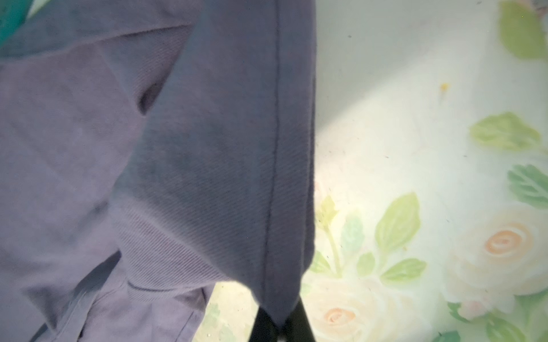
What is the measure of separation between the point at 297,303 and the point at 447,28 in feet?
0.56

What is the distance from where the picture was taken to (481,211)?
0.15 metres

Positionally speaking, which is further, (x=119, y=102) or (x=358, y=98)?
(x=119, y=102)

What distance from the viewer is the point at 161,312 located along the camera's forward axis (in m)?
0.22

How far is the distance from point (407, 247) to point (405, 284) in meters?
0.04

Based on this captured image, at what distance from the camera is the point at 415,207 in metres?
0.15

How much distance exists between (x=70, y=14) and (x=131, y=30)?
45 mm

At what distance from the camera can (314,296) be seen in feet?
0.64

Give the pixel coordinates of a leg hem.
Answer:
(292, 207)

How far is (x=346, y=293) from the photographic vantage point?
0.19 meters

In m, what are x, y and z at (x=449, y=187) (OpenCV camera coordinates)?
(0.131, 0.007, 0.146)

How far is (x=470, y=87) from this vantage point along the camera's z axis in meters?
0.13

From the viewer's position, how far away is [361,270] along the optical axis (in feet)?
0.59

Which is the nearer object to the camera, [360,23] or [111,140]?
[360,23]

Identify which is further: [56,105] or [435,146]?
[56,105]

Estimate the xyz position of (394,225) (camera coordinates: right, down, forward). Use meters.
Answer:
(0.098, 0.038, 0.162)

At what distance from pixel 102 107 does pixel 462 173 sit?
0.29m

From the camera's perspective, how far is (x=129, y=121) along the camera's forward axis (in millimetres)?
163
